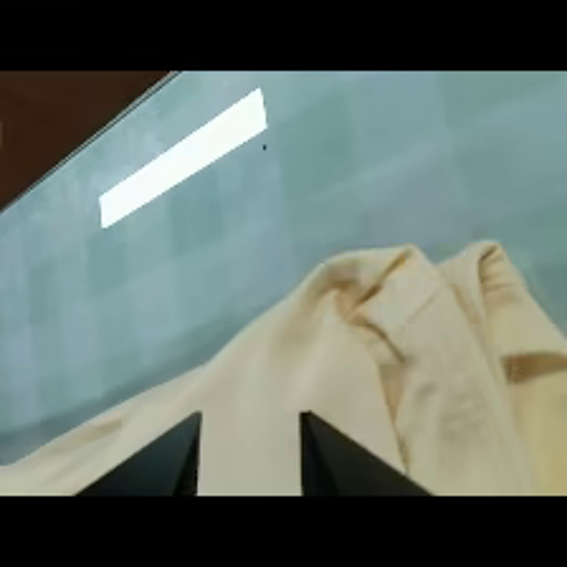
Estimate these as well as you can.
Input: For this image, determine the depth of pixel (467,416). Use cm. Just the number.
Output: 20.4
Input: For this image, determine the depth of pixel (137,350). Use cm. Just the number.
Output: 33.4
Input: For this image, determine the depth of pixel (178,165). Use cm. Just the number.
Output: 31.9
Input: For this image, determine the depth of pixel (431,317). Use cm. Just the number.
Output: 21.6
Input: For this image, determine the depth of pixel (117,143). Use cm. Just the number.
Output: 35.9
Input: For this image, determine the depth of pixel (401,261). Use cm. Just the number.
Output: 22.6
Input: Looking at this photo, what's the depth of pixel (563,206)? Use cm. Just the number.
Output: 18.9
